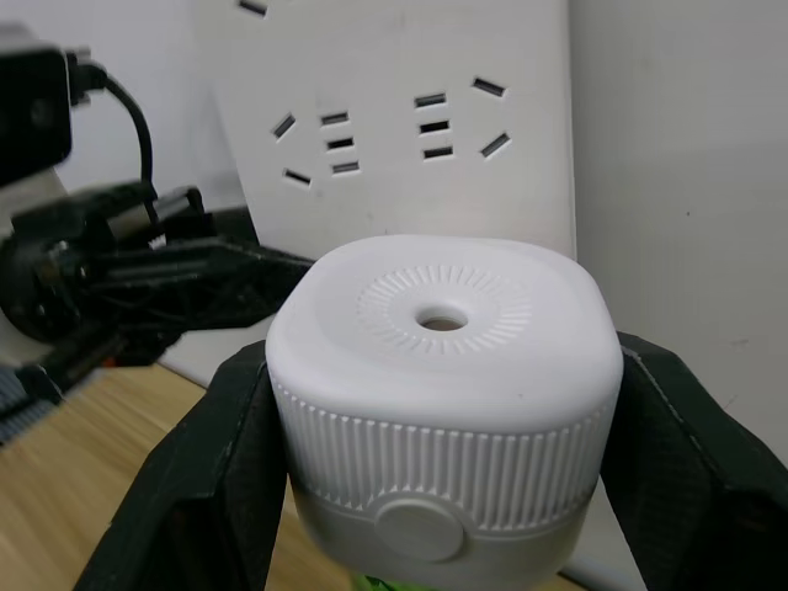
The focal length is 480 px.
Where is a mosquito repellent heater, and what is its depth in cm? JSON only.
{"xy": [445, 368], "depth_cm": 6.8}
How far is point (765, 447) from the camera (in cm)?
6.1
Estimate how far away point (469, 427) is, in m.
0.062
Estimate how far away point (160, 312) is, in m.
0.137
